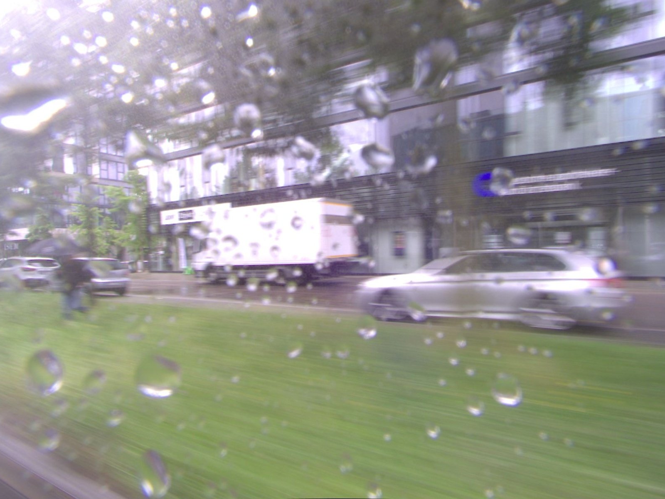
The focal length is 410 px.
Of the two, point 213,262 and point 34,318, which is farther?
point 213,262

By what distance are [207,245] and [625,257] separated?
17.6 metres

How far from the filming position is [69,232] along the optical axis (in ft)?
150

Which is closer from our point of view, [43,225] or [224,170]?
[224,170]

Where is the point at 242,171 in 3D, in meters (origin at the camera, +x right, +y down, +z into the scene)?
(-6.42, -5.38, 29.54)

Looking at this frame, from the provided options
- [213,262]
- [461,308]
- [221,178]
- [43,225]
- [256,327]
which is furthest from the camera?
[43,225]

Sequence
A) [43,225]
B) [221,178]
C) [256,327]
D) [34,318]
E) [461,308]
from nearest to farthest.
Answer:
[461,308] → [256,327] → [34,318] → [221,178] → [43,225]

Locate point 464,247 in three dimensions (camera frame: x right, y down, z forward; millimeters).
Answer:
(1804, -30, 5554)

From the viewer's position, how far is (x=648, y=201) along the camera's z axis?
15.0 meters

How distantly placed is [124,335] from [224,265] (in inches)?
507

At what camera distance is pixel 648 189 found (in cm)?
1507

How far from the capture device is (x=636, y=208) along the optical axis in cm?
1531

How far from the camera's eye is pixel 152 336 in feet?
21.3

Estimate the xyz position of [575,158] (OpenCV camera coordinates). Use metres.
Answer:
(9.65, -3.46, 16.17)

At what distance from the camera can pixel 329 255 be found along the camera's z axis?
54.2ft

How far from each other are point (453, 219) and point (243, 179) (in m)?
25.5

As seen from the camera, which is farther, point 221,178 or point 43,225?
point 43,225

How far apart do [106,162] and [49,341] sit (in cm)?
674

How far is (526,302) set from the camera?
23.0ft

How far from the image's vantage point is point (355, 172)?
25179mm

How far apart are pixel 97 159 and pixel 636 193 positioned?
60.5 feet

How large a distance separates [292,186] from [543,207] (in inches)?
512

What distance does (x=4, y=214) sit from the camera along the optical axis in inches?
620
